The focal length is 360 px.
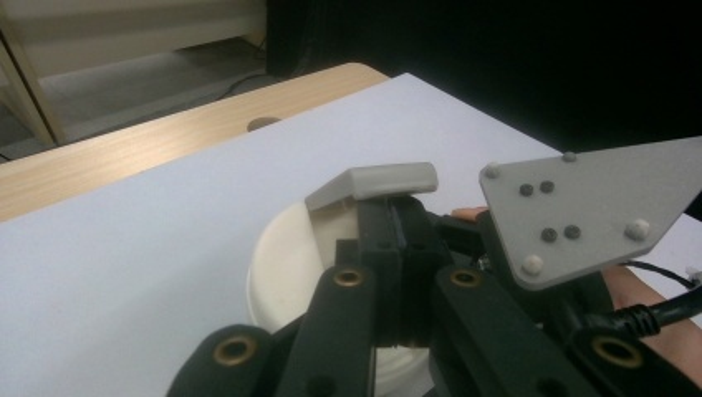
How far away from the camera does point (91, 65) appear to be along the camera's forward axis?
1262 mm

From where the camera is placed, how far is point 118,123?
144.0 centimetres

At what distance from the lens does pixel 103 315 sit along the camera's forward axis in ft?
0.741

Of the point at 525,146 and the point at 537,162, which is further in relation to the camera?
the point at 525,146

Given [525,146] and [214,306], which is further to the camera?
[525,146]

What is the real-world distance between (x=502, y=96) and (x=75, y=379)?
31.57 inches

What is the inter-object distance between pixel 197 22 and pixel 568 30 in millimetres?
1356

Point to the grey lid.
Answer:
(386,179)

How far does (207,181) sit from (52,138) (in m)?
1.394

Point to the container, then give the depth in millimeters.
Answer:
(282, 265), 137 millimeters

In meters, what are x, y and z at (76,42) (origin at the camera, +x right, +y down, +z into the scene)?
(-0.913, -0.522, 1.186)

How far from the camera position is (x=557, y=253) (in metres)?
0.107

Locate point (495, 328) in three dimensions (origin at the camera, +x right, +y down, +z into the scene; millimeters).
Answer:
(24, 21, 59)

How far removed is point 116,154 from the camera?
1.193 ft

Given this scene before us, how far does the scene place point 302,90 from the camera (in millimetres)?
512

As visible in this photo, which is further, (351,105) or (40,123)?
(40,123)

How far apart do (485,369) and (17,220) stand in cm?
34.2

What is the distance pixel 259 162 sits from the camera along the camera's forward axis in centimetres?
35.3

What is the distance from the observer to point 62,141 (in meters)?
1.329
